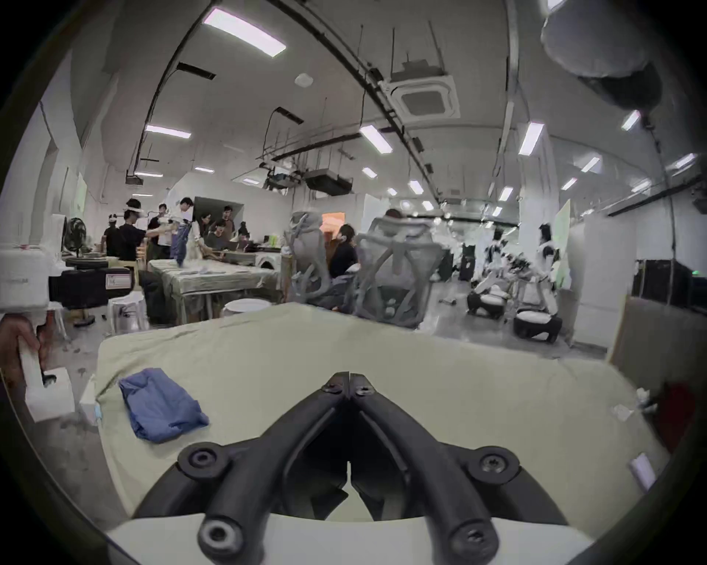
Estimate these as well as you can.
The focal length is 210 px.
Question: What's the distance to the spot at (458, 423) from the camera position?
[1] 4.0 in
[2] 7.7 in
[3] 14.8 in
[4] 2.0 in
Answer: 3

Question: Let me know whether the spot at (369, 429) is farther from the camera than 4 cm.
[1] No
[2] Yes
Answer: 2

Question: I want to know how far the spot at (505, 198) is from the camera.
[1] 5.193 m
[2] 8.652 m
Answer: 1

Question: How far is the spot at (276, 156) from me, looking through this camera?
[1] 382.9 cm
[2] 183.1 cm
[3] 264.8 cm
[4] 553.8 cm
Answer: 4

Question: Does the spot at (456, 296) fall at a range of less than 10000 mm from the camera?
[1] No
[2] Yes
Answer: 2

